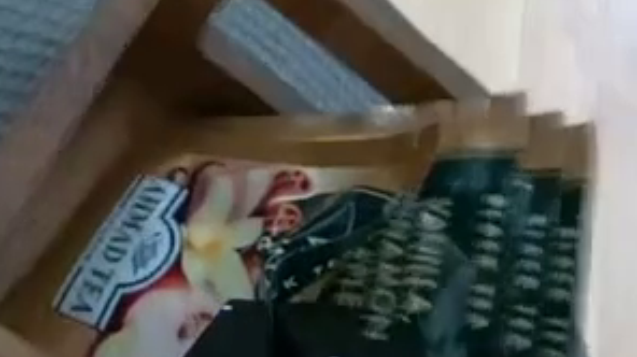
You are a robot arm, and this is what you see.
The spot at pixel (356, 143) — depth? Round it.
Roughly 13 cm.

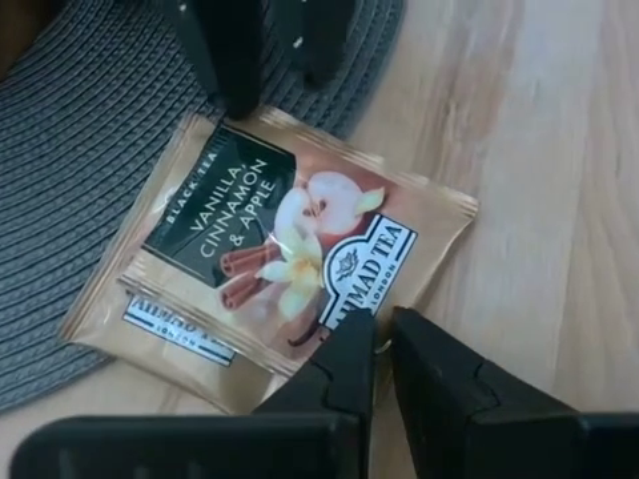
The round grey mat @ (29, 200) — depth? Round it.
Roughly 13 cm.

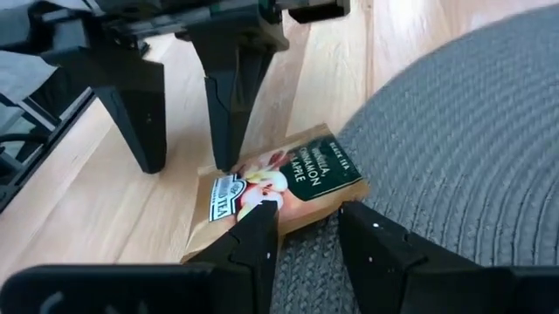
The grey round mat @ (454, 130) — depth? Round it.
Roughly 13 cm.

